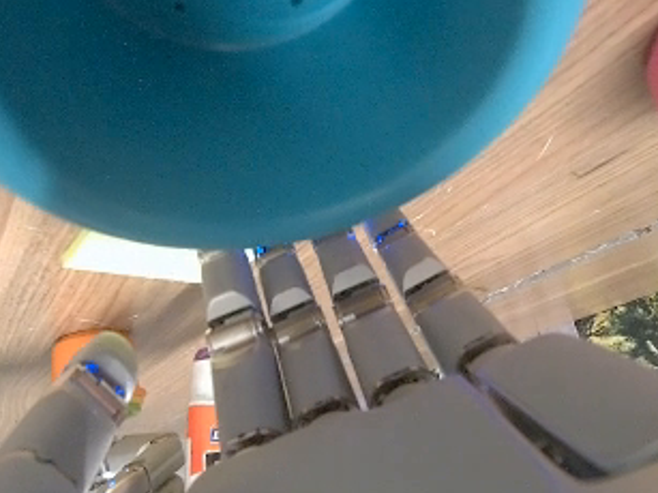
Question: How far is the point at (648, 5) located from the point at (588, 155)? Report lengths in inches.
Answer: 2.3 inches.

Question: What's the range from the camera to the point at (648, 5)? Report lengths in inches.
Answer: 4.6 inches.

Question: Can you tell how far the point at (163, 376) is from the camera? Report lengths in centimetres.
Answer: 27.3 centimetres.

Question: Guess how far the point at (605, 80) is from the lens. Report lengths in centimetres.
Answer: 13.7 centimetres.

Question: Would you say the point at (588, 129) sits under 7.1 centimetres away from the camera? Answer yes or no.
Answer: No.

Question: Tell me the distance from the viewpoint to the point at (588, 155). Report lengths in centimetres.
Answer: 16.8 centimetres.

